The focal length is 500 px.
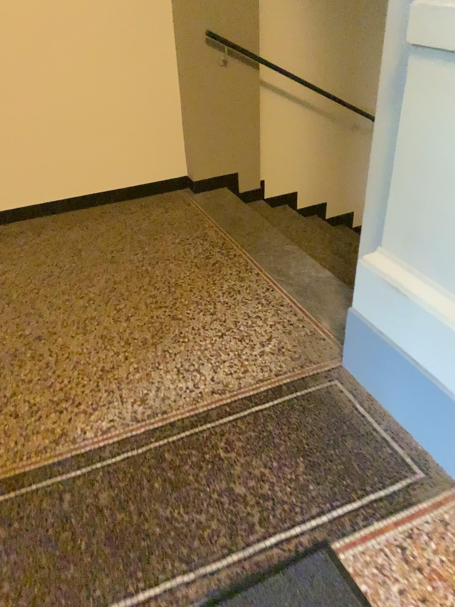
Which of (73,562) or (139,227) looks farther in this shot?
(139,227)

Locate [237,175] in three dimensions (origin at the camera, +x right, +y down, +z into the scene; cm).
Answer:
(8, -91, 377)

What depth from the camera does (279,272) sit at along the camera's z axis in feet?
8.82

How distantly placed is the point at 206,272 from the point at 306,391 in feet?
3.37

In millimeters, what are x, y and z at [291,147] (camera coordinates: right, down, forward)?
(514, -1184, 3973)

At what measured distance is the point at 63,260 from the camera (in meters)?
2.94

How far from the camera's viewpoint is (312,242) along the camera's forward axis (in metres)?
3.34

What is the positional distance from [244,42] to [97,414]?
8.67 feet

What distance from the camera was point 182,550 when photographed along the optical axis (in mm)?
1446

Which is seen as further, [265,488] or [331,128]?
[331,128]

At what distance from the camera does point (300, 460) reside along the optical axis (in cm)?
168

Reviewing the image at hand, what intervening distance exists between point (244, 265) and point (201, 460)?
4.32 ft

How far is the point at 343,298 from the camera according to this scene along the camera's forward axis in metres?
2.50

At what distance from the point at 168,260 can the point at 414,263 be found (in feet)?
5.22

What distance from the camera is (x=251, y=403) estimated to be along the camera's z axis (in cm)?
191

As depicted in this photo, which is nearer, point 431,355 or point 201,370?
point 431,355

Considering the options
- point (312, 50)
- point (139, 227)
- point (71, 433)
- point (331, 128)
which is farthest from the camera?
point (331, 128)

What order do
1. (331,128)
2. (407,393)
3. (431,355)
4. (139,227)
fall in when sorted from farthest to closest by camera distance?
(331,128) → (139,227) → (407,393) → (431,355)

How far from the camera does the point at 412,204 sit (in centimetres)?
152

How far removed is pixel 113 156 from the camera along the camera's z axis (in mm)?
3430

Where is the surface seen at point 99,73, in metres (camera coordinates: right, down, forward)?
(-0.79, -1.39, 3.13)

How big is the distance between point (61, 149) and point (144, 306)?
142cm

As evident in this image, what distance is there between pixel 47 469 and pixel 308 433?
90 cm
